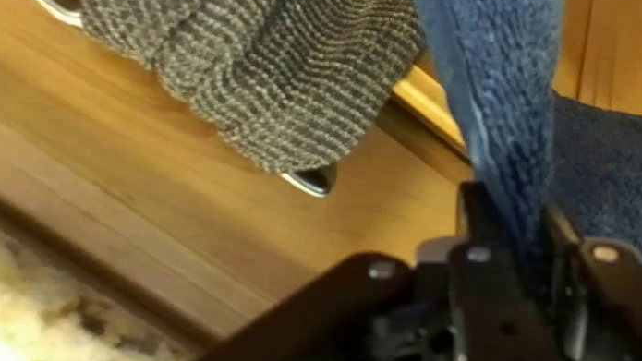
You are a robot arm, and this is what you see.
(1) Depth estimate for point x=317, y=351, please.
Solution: Approximately 10.2cm.
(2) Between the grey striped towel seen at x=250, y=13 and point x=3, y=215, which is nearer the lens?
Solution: Point x=3, y=215.
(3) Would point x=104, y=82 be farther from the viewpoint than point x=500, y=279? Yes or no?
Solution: Yes.
